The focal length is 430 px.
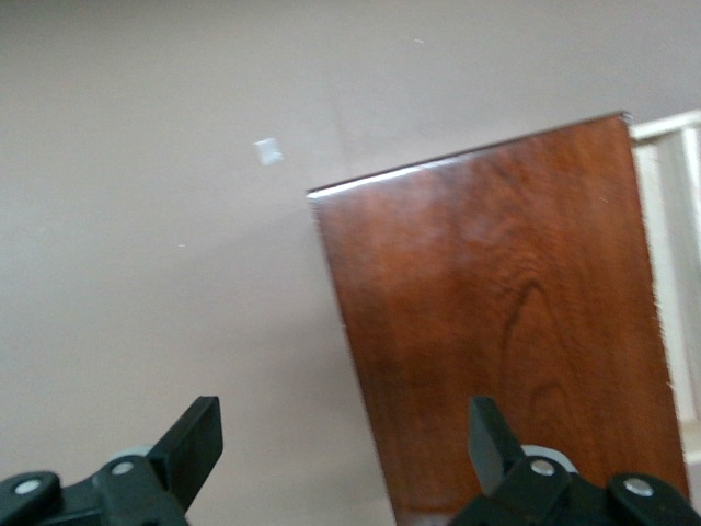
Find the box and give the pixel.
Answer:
(505, 318)

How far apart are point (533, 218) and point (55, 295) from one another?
1.934 ft

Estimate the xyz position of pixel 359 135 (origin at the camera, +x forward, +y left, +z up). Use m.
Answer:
(0.531, -0.007, 0.166)

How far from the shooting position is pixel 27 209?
546 mm

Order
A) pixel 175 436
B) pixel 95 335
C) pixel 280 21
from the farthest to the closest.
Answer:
pixel 95 335 > pixel 280 21 > pixel 175 436

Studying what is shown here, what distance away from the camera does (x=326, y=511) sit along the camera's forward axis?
594mm

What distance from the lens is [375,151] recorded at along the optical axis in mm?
533

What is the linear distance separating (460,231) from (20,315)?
58.5cm

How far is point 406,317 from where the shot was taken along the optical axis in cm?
34.5

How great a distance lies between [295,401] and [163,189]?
328 mm

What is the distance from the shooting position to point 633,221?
33.5 centimetres

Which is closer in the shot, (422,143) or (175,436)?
(175,436)

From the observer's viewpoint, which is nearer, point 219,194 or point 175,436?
point 175,436

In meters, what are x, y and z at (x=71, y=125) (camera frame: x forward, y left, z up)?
(0.532, 0.357, 0.180)

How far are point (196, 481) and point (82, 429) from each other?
576 millimetres

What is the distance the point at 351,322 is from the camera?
1.136 ft

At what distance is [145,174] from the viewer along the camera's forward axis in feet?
1.769

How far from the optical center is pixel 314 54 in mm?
519
